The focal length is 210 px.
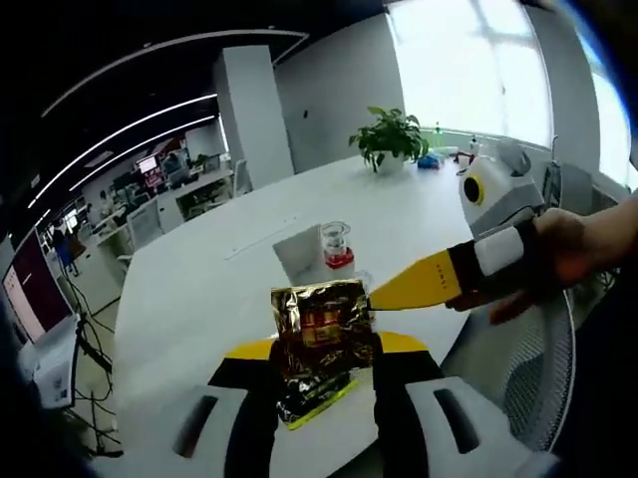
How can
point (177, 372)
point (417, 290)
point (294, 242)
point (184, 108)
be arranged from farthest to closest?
1. point (184, 108)
2. point (177, 372)
3. point (294, 242)
4. point (417, 290)

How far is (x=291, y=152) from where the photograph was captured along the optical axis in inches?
151.12

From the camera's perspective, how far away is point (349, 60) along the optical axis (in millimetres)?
2084

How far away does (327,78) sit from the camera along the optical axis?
2.48 meters

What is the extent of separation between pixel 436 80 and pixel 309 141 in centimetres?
235.6

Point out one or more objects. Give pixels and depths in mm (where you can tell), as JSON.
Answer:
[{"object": "mesh chair", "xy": [517, 369]}, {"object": "gold foil sachet", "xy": [317, 330]}, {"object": "white table", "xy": [200, 290], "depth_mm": 461}, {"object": "potted plant", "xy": [389, 134], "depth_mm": 860}]

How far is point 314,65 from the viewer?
2.48 m

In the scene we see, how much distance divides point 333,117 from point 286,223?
2.76 metres

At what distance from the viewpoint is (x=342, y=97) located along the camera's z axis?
2503 millimetres

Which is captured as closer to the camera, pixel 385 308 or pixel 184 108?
pixel 385 308

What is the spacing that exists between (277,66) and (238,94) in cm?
156.4

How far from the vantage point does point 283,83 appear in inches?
122.02

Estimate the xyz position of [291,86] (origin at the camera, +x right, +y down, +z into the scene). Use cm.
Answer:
(-56.3, -272.7, 301.5)

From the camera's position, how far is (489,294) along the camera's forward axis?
104mm

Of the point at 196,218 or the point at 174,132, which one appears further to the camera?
the point at 174,132

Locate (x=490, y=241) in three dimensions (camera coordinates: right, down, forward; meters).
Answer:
(0.103, 0.002, 0.099)

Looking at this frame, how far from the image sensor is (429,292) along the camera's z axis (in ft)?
0.37

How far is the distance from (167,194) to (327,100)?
269.4 centimetres
